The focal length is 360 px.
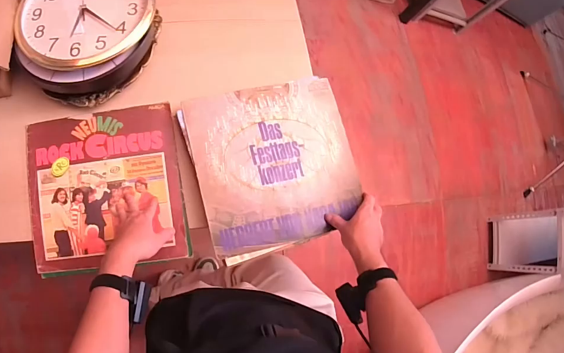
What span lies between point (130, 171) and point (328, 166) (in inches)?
15.46

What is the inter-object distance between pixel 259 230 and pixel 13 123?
1.848 feet

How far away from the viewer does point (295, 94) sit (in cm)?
73.9

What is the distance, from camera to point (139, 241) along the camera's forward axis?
52.3 cm

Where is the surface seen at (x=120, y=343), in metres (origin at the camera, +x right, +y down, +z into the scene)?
(-0.200, 0.216, 0.397)

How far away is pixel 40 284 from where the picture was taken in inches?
46.72

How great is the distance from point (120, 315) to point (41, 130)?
0.441 m

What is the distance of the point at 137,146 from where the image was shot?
67.4 cm

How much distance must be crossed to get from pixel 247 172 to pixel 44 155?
41.4cm

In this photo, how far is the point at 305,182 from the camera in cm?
71.6

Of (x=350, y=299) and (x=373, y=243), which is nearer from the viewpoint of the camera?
(x=350, y=299)

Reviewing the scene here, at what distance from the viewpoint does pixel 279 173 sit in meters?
0.701

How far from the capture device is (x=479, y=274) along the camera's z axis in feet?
5.722

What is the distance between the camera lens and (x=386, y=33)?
1797 millimetres

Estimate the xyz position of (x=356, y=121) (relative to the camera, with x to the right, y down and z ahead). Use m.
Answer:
(0.362, -0.262, 1.705)

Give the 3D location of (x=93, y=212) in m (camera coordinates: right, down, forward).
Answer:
(-0.359, 0.068, 0.626)

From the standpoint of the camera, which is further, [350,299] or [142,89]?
[142,89]

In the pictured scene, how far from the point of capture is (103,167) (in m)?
0.647

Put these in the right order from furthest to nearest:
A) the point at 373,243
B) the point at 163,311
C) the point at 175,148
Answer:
1. the point at 175,148
2. the point at 373,243
3. the point at 163,311

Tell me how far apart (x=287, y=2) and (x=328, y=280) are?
111.0cm

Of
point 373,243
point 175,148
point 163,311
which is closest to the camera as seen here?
point 163,311

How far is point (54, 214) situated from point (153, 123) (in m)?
0.271
